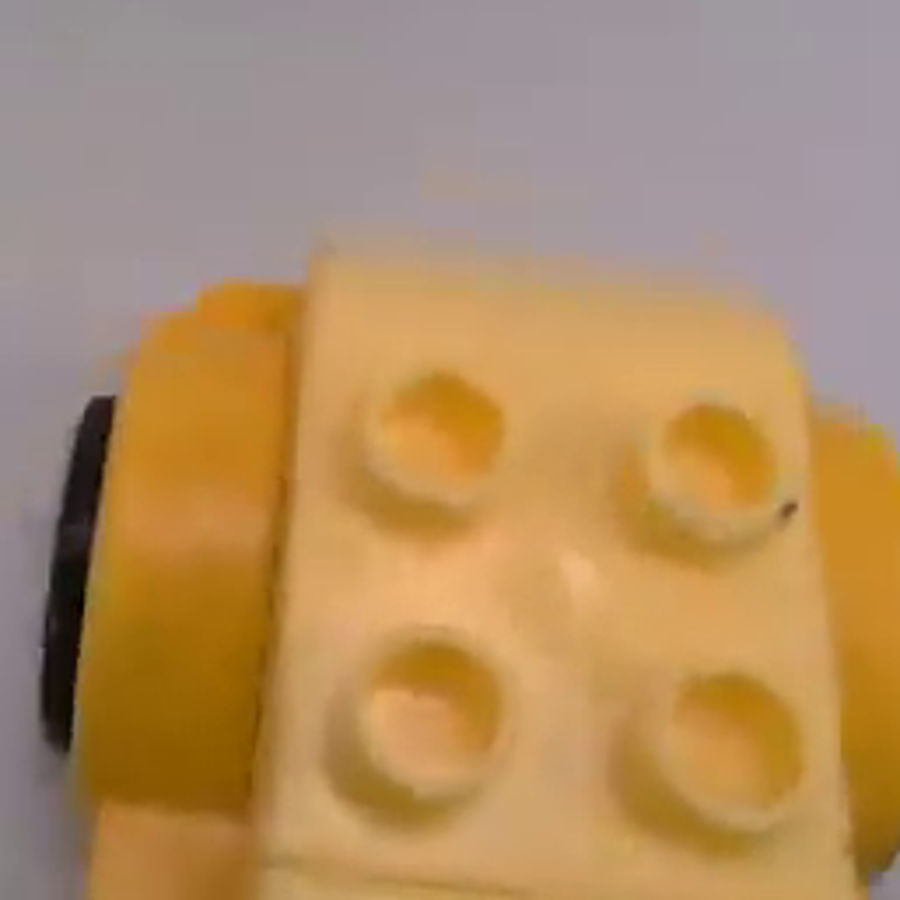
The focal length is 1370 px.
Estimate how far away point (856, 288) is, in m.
0.138
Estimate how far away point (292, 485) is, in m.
0.081
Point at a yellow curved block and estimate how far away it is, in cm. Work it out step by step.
Position in the image: (176, 614)
Edges: (160, 803), (206, 314)
Apparent span = √((206 - 160)² + (803 - 314)²) = 491 px
True span ≈ 3.2 cm
Distance from the camera = focal length × true span / apparent span = 1370 × 3.2 / 491 = 8.9 cm
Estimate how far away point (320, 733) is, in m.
0.074
